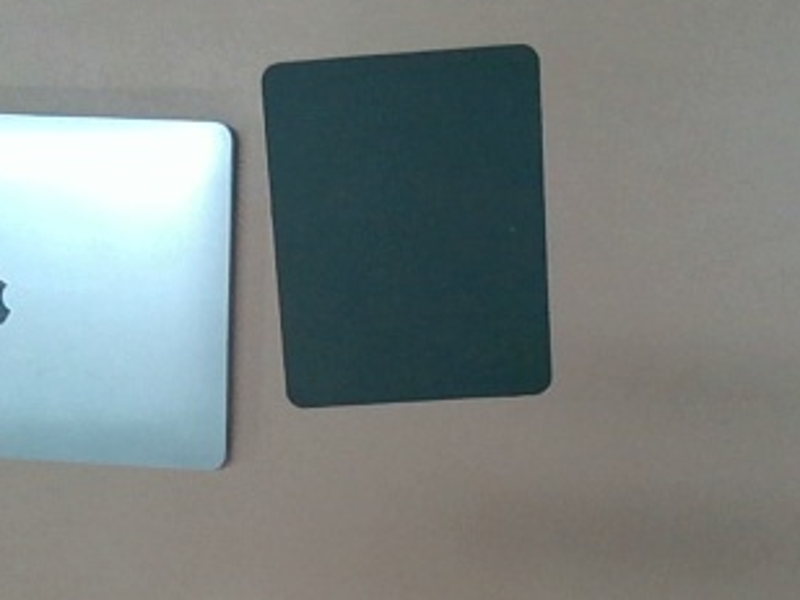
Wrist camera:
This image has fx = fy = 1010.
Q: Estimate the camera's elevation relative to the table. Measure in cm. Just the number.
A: 62
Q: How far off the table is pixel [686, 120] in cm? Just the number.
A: 0
